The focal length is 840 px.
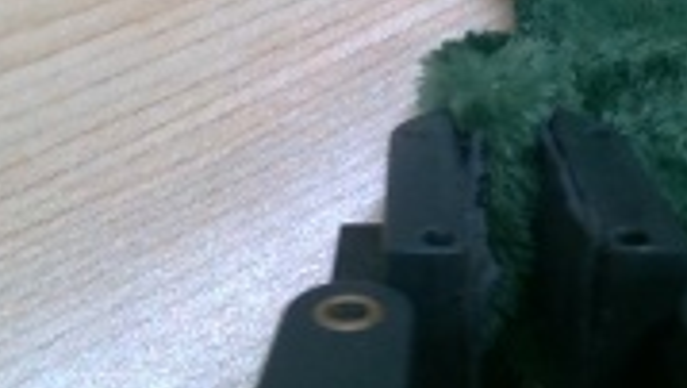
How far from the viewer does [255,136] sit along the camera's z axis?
0.117m

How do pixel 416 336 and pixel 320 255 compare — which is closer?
pixel 416 336

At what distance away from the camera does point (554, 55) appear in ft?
0.306

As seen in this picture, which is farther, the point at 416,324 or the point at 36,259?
the point at 36,259

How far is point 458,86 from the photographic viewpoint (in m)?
0.095

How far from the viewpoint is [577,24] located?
98 millimetres

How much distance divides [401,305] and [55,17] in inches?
3.00

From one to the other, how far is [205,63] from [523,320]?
59 millimetres

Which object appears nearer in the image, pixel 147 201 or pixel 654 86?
pixel 654 86

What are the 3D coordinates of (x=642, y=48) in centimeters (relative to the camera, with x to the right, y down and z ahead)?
(3.5, -1.7, 9.4)

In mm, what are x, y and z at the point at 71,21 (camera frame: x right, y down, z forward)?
(-39, -25, 121)

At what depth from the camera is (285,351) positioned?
66 mm

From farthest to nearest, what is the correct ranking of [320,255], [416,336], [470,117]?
[320,255], [470,117], [416,336]

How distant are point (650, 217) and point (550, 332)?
17mm

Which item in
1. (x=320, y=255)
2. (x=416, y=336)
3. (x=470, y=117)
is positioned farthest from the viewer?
(x=320, y=255)

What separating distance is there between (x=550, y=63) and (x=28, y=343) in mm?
72

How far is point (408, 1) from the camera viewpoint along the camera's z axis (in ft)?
0.408

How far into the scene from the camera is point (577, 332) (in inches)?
3.02

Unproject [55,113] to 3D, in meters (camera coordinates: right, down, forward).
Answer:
(-0.039, -0.011, 0.116)

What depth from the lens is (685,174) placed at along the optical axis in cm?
9.2

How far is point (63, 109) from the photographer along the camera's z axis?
0.382 feet
